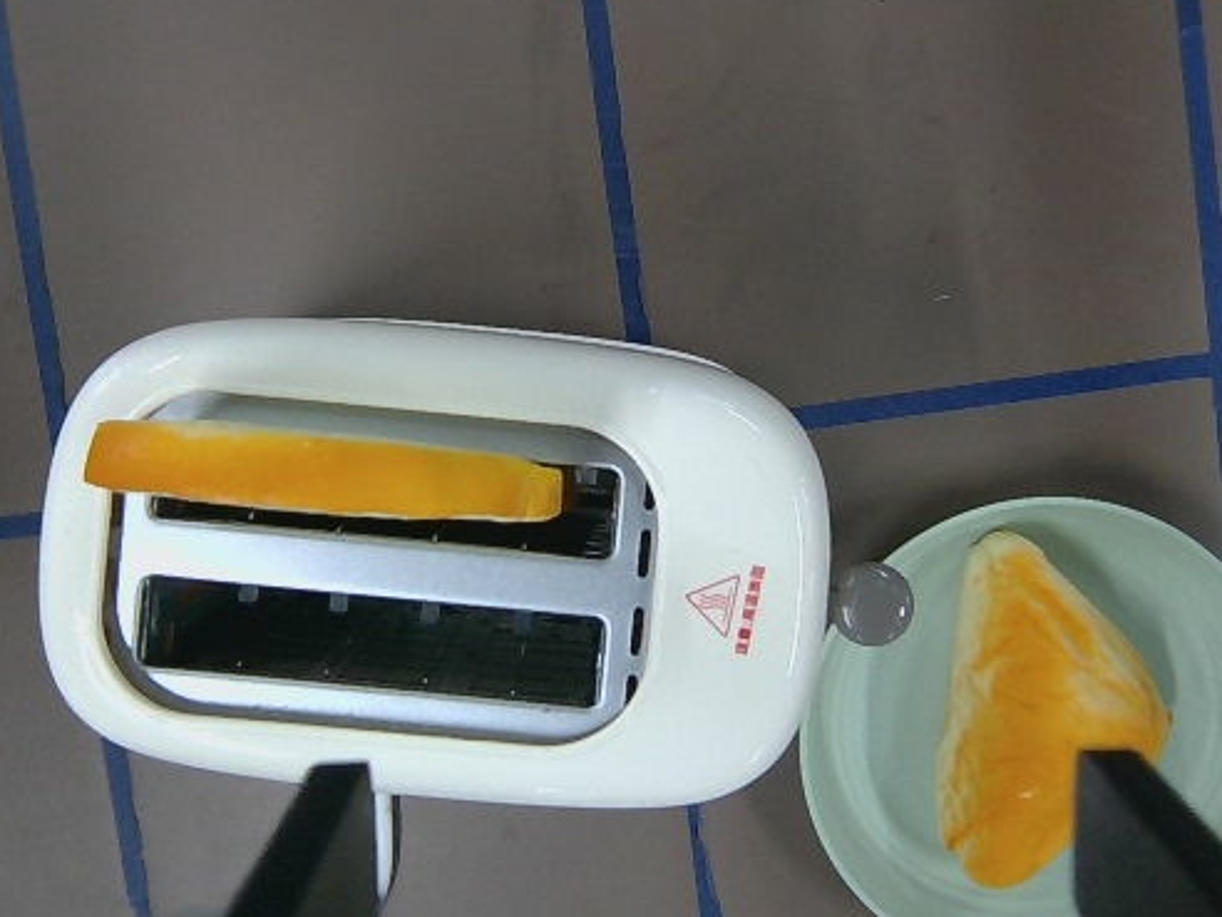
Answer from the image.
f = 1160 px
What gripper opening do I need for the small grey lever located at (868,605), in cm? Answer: ~2 cm
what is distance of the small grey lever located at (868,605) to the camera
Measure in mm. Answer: ~336 mm
